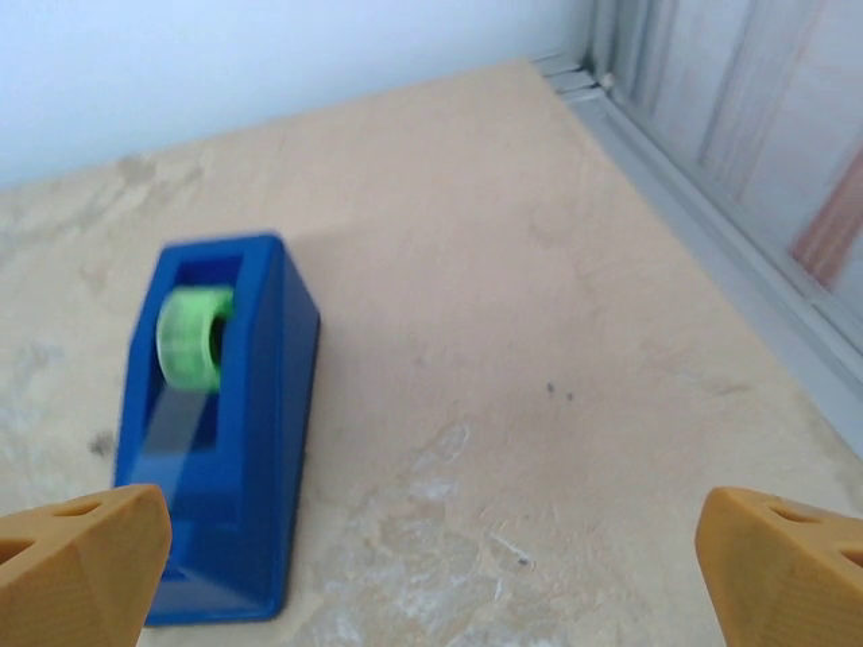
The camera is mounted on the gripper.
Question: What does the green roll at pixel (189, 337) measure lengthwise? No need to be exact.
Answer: 42 millimeters

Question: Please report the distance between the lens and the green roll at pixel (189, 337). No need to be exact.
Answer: 199 millimeters

